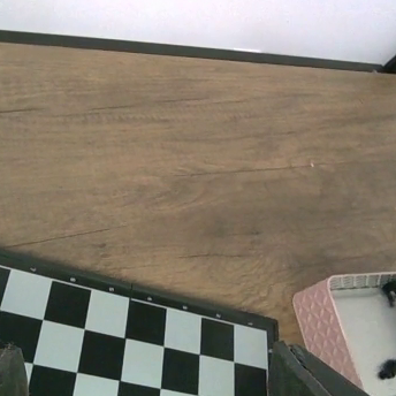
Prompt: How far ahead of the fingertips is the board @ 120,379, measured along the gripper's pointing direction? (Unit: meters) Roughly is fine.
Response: 0.17

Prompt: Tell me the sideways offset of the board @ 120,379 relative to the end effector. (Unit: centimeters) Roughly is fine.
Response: left by 2

